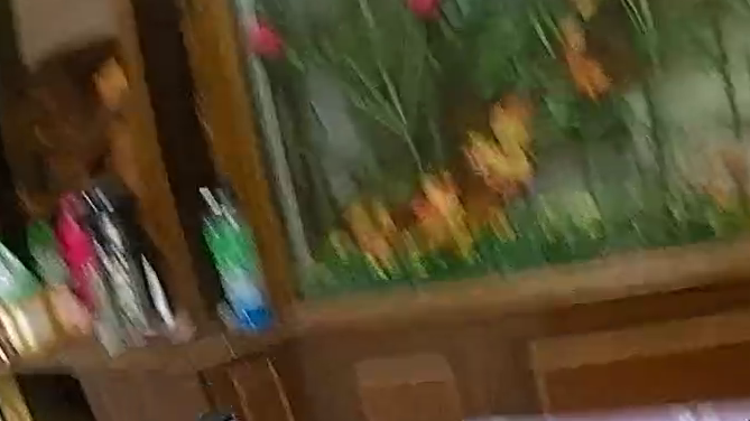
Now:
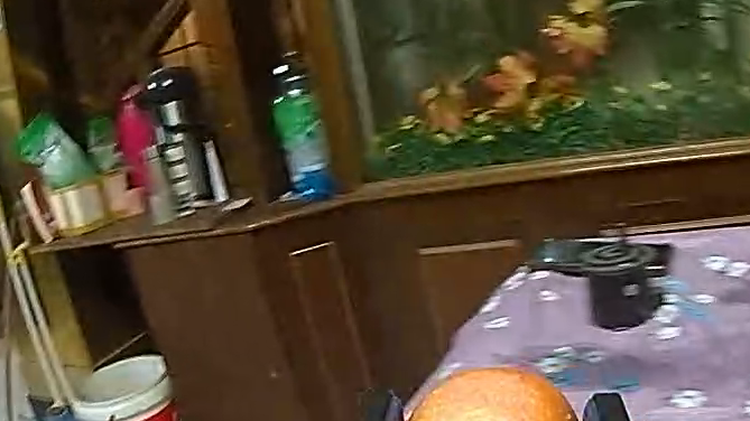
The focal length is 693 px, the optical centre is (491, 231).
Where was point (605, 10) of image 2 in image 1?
[529, 133]
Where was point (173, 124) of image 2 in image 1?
[112, 241]
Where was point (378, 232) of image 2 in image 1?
[316, 354]
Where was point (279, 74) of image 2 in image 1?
[209, 201]
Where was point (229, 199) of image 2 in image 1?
[172, 324]
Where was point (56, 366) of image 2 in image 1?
out of view
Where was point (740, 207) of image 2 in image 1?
[669, 326]
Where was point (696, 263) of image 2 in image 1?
out of view
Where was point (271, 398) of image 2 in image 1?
out of view
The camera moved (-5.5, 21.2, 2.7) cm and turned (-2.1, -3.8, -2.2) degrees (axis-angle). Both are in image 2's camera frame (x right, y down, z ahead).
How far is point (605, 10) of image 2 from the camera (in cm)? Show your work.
In image 1: (529, 133)
Lens distortion: too large to triangulate
Depth ≈ 137.4 cm
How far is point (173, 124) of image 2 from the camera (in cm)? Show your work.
In image 1: (112, 241)
Lens distortion: too large to triangulate
Depth ≈ 171.0 cm
